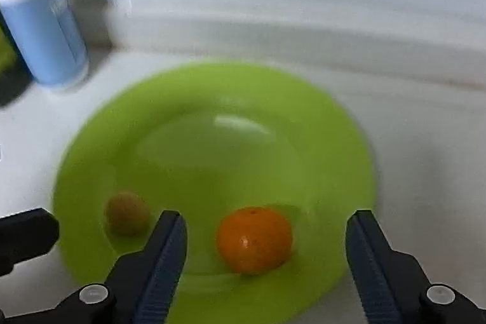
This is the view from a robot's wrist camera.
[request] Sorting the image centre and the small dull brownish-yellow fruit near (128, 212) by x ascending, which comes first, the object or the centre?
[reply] The object
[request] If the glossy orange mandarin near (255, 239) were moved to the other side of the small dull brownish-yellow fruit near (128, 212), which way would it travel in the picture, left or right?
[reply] Left
